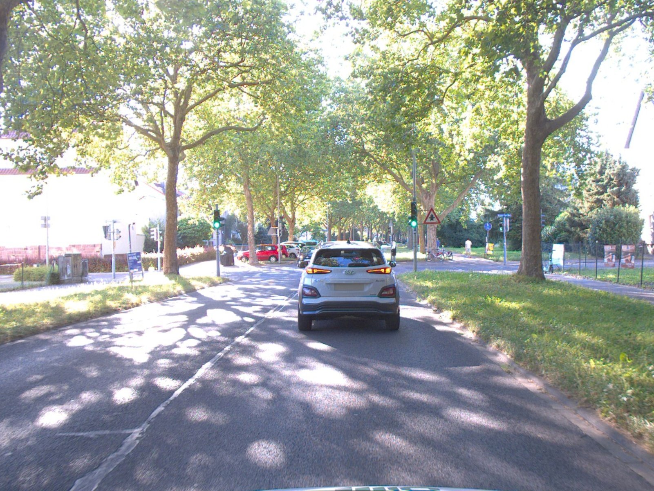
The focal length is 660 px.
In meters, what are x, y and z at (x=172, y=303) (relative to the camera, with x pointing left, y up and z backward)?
(4.32, -1.55, -18.64)

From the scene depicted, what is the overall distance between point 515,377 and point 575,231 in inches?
2242

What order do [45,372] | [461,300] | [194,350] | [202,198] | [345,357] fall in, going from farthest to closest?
[202,198]
[461,300]
[194,350]
[345,357]
[45,372]

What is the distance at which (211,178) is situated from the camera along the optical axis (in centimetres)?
4853

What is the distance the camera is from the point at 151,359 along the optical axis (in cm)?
909

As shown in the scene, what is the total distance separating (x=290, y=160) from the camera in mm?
48206

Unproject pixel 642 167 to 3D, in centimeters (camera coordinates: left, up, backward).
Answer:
(-2558, 597, -5254)

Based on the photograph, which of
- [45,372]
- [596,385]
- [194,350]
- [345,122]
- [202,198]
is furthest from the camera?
[202,198]

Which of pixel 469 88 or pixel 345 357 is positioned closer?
pixel 345 357

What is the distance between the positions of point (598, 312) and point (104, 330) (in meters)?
9.25

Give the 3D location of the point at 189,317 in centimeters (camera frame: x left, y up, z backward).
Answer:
(300, -150, -1460)

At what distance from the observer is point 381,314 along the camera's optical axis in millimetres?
10984

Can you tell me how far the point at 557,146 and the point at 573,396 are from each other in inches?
866

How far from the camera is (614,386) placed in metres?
5.98

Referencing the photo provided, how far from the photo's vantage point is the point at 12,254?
5267cm

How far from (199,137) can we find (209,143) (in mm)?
5155

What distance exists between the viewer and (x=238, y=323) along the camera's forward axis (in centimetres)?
1328

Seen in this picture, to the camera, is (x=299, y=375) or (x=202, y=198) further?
(x=202, y=198)

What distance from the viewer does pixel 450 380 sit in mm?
7439

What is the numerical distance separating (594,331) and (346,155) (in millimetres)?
37677

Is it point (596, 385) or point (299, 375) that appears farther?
point (299, 375)

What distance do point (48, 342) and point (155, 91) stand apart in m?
15.9

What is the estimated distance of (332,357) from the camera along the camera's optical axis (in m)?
8.92
